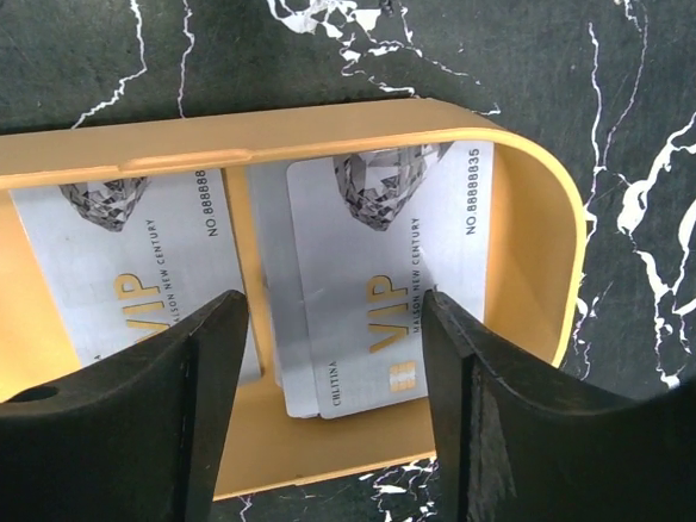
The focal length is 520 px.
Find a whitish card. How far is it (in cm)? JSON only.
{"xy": [130, 236], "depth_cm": 14.5}
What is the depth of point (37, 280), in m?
0.146
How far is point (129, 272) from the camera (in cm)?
15.0
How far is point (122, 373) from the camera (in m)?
0.085
